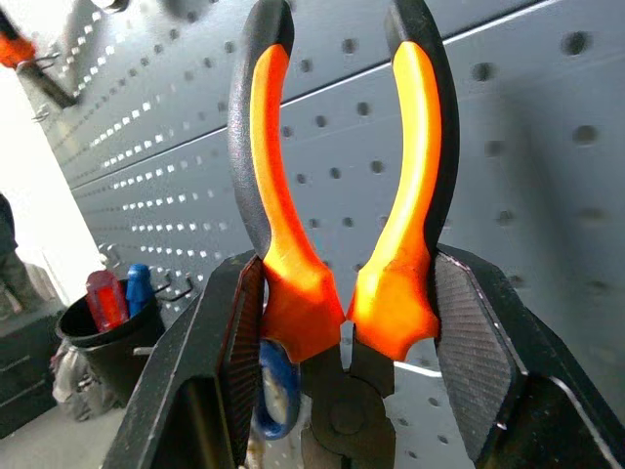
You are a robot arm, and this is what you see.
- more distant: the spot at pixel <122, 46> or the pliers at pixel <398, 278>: the spot at pixel <122, 46>
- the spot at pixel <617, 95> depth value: 101mm
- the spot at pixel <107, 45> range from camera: 296mm
